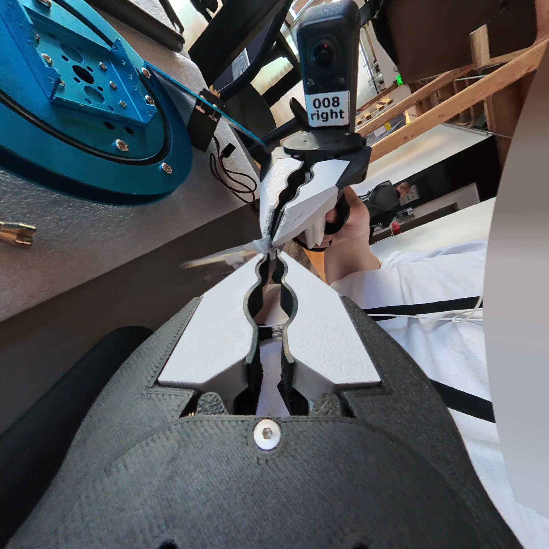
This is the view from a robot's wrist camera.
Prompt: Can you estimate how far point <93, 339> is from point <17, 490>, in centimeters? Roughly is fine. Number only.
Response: 5

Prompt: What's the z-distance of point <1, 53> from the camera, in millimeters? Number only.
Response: 85

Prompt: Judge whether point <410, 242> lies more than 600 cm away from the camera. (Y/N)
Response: N.

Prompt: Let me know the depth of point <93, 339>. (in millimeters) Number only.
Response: 107

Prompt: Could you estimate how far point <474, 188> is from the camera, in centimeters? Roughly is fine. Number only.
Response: 494

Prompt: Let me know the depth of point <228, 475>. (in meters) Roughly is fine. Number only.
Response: 0.04

